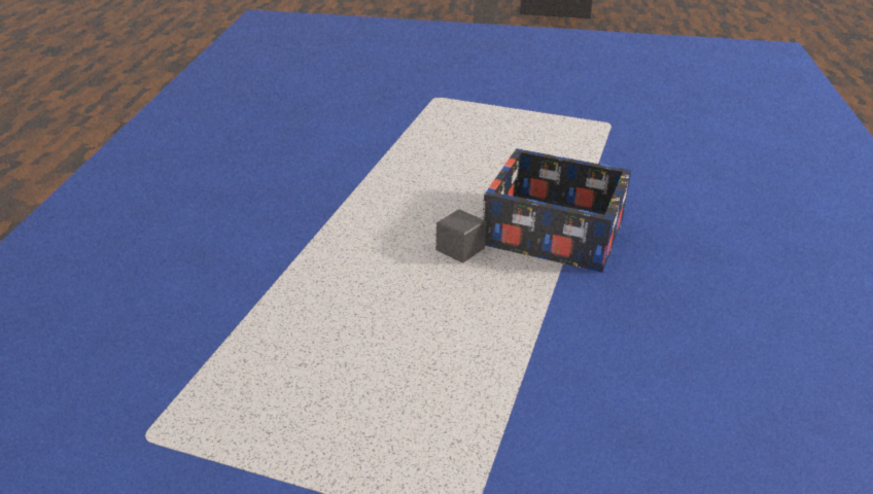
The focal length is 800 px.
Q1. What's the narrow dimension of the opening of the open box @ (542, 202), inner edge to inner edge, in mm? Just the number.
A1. 94

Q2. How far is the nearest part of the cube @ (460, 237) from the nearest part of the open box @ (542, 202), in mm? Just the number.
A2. 5

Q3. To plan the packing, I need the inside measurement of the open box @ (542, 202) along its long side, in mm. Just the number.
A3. 109

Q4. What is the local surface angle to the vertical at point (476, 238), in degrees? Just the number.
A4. 0

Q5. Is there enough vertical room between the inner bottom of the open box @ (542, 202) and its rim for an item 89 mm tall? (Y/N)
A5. N.

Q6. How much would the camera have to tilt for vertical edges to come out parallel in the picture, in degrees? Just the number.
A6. 33

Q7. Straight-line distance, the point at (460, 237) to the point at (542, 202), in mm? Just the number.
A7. 85

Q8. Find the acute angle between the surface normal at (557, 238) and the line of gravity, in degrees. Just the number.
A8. 90

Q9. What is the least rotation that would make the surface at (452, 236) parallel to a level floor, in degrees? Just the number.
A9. 89

